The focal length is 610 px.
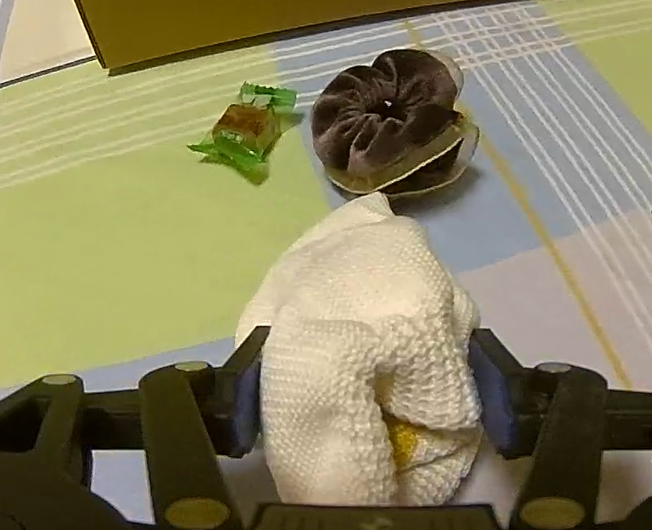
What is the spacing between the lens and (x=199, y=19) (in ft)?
0.866

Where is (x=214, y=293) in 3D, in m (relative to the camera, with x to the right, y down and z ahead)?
(-0.040, 0.011, 0.215)

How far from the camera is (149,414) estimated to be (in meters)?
0.089

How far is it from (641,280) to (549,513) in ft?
0.559

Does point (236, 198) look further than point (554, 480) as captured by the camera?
Yes

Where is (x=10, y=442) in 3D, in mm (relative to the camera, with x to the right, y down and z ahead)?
(-50, 29, 85)

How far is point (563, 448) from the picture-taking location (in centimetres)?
7.7

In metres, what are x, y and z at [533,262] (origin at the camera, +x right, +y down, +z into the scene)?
(0.075, 0.000, 0.213)

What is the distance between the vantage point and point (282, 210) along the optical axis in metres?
0.232

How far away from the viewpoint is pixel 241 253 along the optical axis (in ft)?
0.732

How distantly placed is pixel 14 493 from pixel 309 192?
0.603 feet

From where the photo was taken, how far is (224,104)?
0.867 ft

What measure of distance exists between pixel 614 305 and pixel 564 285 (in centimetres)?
2.0

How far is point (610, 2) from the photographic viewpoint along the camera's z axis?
0.290 meters

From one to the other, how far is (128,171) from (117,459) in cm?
12.2

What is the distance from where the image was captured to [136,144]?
0.836ft

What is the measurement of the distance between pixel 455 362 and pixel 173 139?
0.173m

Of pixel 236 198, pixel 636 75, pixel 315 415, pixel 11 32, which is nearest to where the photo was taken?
pixel 315 415

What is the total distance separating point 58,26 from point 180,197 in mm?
156

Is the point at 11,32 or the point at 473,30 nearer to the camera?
the point at 473,30

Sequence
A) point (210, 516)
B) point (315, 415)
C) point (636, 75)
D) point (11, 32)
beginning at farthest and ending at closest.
1. point (11, 32)
2. point (636, 75)
3. point (315, 415)
4. point (210, 516)

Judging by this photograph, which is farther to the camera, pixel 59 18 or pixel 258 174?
pixel 59 18

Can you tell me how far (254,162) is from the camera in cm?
24.0
